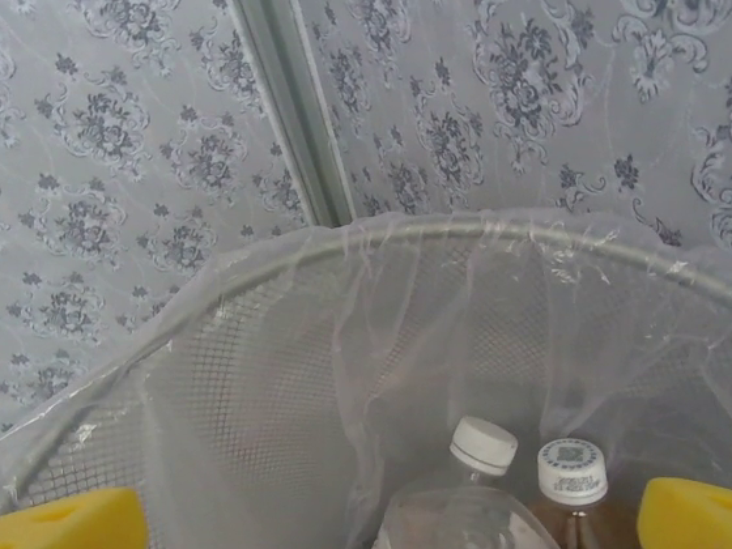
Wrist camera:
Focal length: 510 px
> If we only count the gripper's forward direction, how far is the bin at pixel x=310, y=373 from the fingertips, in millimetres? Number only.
128
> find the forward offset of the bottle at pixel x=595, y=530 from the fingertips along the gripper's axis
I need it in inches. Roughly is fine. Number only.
3
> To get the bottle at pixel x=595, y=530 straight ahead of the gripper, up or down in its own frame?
down
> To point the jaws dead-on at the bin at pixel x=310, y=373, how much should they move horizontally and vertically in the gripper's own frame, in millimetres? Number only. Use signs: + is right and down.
(-35, 50)
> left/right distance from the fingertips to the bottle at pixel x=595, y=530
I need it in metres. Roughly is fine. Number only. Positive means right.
0.09
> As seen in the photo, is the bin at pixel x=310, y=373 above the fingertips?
yes
